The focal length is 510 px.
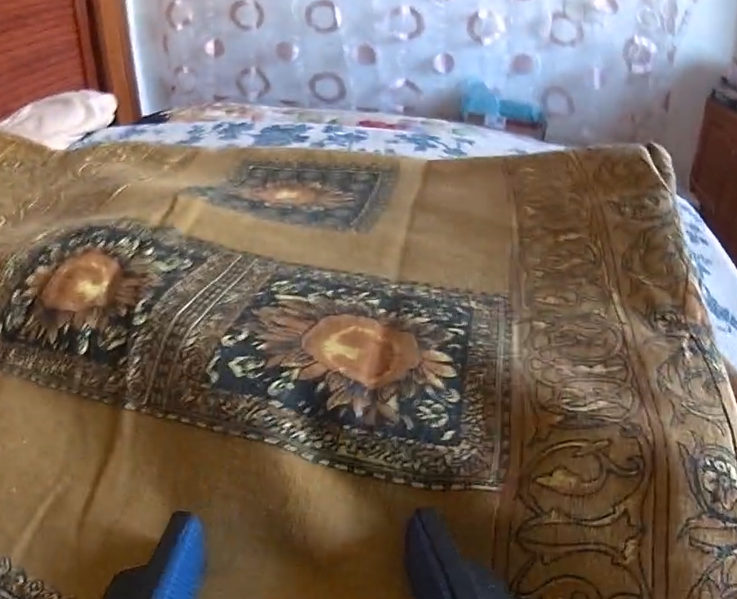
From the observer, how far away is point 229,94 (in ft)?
6.825

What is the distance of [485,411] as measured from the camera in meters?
0.132

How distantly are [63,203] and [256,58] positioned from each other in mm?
1974

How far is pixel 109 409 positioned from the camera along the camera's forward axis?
0.426 feet

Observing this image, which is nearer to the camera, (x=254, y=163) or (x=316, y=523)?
(x=316, y=523)

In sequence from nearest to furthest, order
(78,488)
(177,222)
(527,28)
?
(78,488)
(177,222)
(527,28)

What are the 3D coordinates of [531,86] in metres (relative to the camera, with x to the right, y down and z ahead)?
(0.652, -0.856, 1.834)

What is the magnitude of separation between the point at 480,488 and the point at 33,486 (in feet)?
0.383

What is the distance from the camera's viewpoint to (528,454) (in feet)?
0.393

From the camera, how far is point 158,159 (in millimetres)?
323

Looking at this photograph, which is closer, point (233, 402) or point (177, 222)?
point (233, 402)

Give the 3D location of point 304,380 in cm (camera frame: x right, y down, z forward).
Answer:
(-1.8, 2.2, 13.9)

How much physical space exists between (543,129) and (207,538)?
6.204 feet

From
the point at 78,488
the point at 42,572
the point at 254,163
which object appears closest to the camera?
the point at 42,572

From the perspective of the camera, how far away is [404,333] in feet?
0.527

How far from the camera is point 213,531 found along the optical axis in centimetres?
10.4

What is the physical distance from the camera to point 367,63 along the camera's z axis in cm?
191.9

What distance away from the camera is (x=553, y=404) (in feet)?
0.431

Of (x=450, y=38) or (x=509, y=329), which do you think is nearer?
(x=509, y=329)

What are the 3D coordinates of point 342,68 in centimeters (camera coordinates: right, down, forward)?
(-7.9, -94.9, 194.9)

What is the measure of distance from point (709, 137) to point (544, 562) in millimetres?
2181

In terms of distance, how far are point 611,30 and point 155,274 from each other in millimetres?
2042

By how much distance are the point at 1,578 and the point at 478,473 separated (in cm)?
12.1
